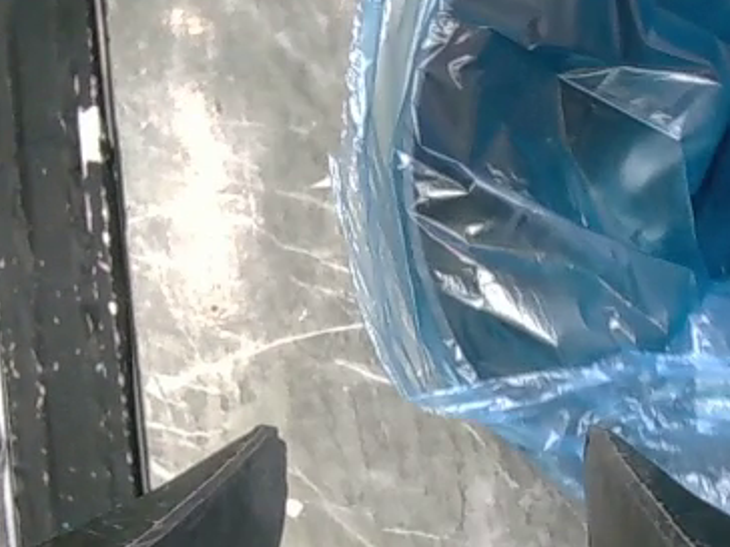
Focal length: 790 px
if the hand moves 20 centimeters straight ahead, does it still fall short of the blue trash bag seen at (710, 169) no
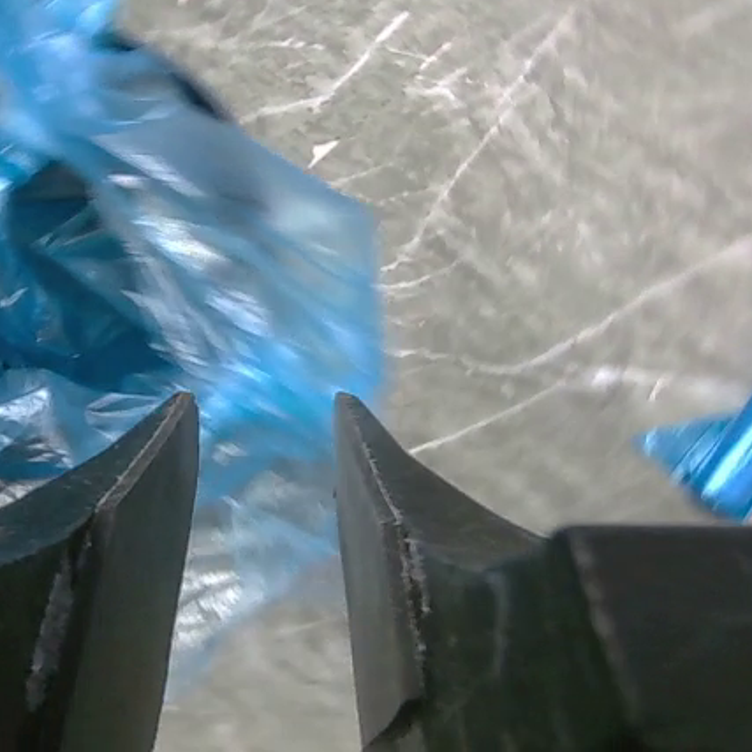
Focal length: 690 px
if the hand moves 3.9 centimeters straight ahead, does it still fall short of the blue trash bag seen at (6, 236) yes
